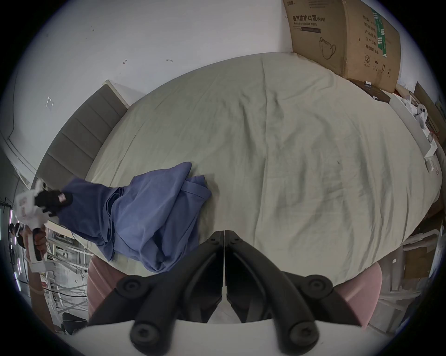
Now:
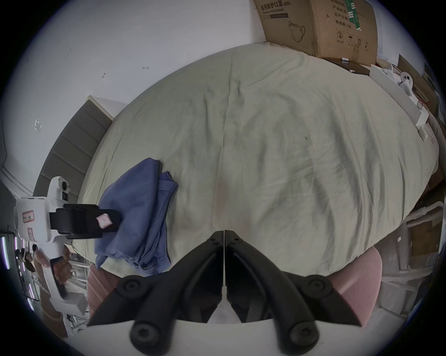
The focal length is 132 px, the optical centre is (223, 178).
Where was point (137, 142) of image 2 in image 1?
[161, 135]
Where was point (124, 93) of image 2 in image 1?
[143, 82]
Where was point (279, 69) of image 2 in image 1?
[312, 87]
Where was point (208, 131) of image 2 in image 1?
[248, 139]
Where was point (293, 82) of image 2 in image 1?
[326, 103]
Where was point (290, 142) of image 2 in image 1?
[326, 165]
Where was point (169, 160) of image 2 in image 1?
[205, 163]
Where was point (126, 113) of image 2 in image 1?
[144, 103]
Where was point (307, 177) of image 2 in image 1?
[338, 199]
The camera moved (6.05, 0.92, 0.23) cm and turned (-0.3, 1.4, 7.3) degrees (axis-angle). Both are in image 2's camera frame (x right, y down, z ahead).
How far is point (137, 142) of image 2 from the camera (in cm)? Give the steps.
Match in image 1: (161, 135)
Lens distortion: too large to triangulate
Depth by eye ~ 34.6 cm
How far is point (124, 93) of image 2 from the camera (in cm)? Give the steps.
Match in image 1: (143, 82)
Lens distortion: too large to triangulate
Depth by eye ~ 75.0 cm
